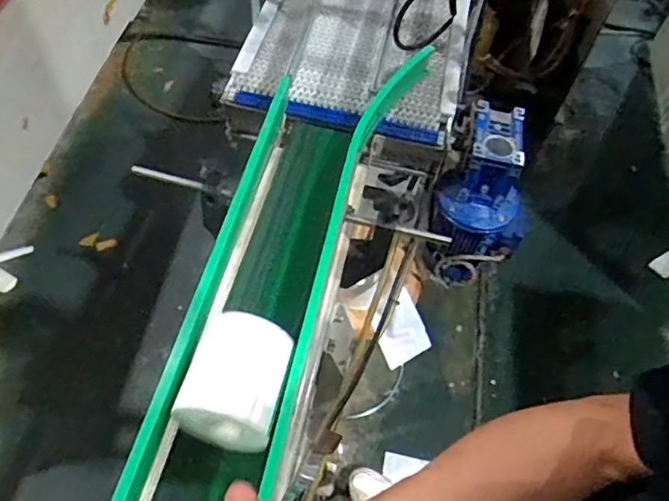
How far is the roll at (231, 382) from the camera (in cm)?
63.3
